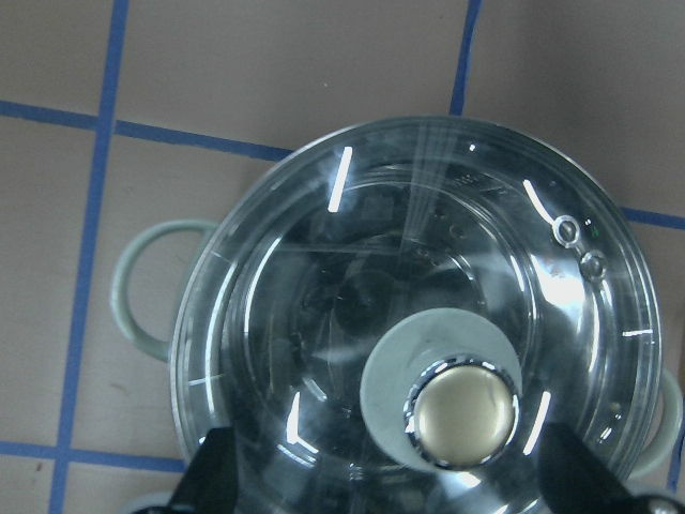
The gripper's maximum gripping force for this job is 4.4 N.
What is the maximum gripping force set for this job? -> 4.4 N
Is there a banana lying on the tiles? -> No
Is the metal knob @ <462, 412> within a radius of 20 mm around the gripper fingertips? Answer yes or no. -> no
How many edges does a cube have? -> 12
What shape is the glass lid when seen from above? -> Round
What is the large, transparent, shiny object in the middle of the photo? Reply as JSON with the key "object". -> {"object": "glass pot lid"}
